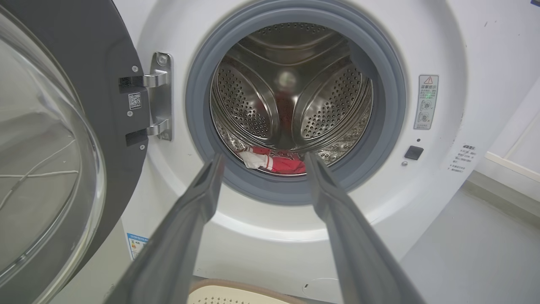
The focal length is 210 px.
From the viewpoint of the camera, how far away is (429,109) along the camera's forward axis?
0.301 m

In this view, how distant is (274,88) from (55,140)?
0.569m

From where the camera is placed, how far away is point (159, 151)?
0.376 m

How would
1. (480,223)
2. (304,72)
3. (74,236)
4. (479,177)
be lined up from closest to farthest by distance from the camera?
(74,236), (304,72), (480,223), (479,177)

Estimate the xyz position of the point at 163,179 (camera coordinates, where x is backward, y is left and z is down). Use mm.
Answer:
(-382, 193, 61)

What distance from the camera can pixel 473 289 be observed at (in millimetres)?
665

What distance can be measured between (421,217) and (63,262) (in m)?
0.513

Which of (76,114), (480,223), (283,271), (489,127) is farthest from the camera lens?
(480,223)

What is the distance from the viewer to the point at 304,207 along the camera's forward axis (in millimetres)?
412

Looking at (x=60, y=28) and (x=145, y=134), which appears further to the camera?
(x=145, y=134)

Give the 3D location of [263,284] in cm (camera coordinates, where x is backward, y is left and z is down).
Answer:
(-51.8, 1.0, 35.0)

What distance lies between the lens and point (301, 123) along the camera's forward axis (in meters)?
0.743

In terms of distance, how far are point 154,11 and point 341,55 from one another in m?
0.532

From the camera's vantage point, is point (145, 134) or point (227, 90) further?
point (227, 90)

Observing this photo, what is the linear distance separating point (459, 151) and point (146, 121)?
18.47 inches

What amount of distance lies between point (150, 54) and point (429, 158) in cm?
46.1

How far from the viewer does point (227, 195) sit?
414 mm

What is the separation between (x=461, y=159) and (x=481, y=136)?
43 mm

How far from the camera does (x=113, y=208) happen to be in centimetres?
29.5

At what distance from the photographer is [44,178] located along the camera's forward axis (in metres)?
0.214

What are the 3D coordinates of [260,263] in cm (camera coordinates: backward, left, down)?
(-47.6, 1.7, 27.1)

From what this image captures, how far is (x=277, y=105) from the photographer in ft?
2.340

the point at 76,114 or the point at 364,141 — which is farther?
the point at 364,141
